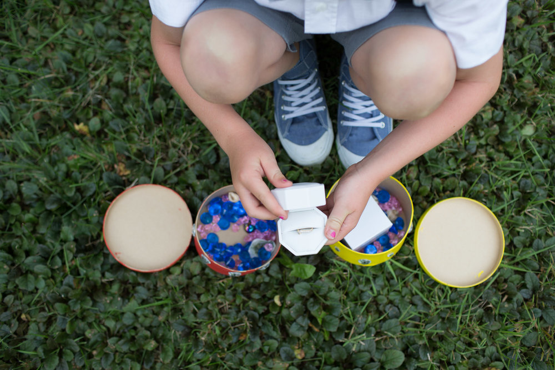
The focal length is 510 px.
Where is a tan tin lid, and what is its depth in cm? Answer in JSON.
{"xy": [459, 242], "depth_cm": 76.5}
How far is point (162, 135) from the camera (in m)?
0.830
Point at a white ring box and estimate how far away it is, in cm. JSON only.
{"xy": [302, 218], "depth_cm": 60.0}
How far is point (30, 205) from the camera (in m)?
0.808
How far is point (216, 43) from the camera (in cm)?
55.2
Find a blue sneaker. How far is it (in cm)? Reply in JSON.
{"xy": [302, 110], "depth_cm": 78.1}
